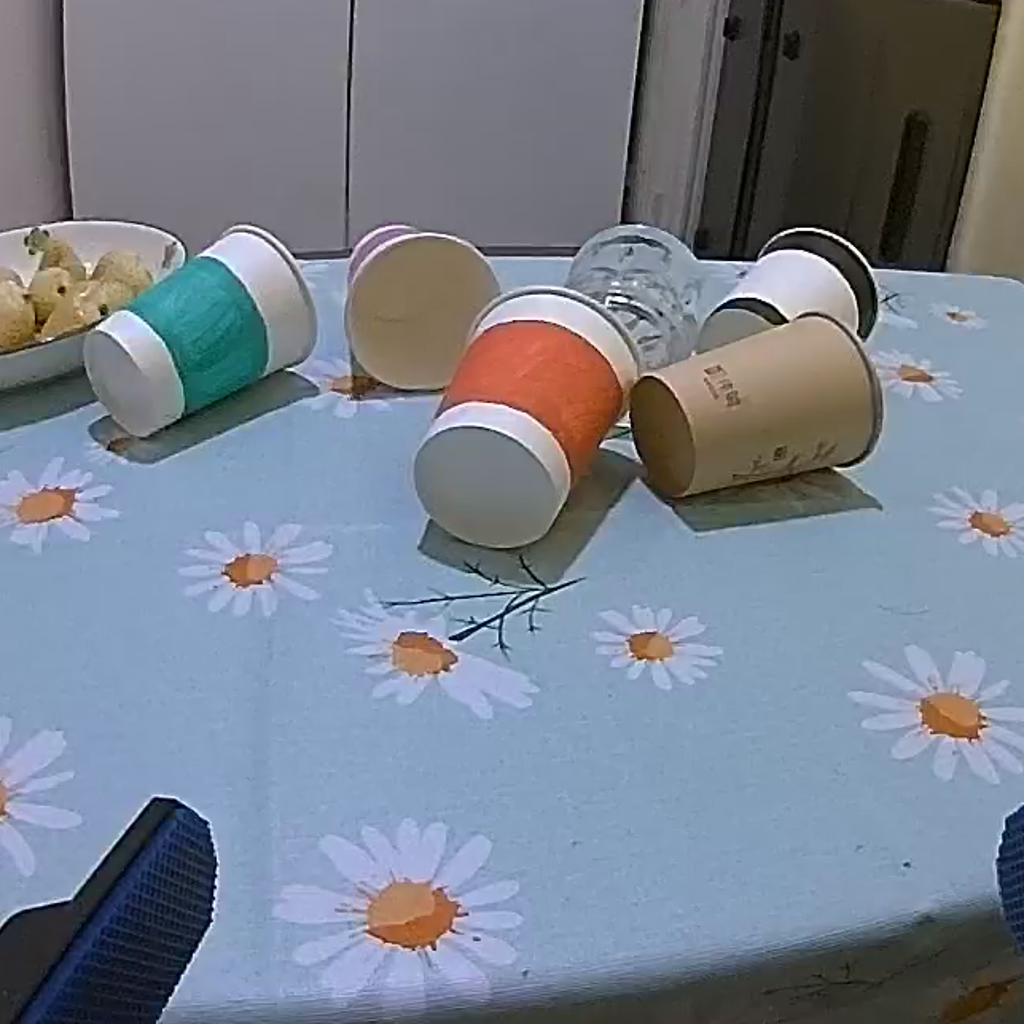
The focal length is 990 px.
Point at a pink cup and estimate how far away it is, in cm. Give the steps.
Pixel: (414, 284)
Endpoints: (408, 390), (431, 232)
Span in pixels = √((431 - 408)² + (390 - 232)²) = 160 px
Actual span ≈ 7.5 cm
Distance from the camera = focal length × actual span / span in pixels = 990 × 7.5 / 160 = 46.4 cm
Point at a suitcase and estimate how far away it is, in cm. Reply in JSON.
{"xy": [849, 109], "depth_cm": 122.6}
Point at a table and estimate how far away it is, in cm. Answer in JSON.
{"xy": [690, 1000], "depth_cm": 22.7}
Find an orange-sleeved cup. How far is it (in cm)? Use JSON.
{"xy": [523, 419], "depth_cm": 33.5}
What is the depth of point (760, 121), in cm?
132.1
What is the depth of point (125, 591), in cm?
31.6
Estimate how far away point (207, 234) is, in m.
1.587
